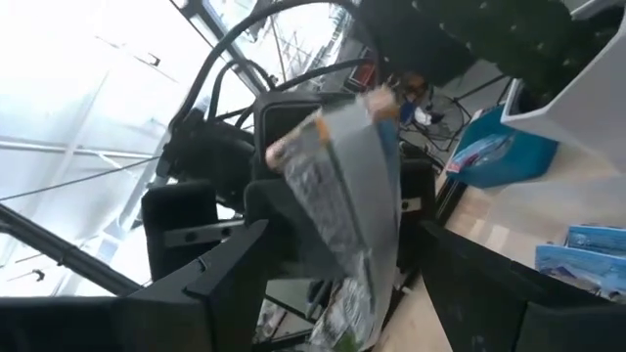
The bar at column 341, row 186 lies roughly 0.017 meters from the fingertips.
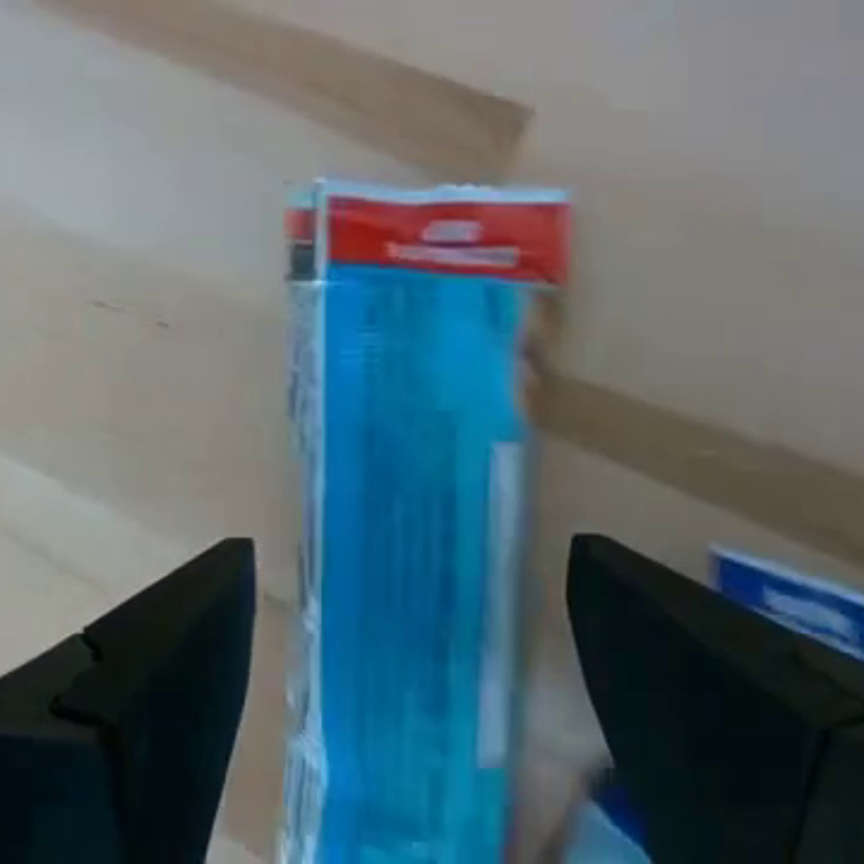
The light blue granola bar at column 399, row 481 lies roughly 0.014 meters from the fingertips.
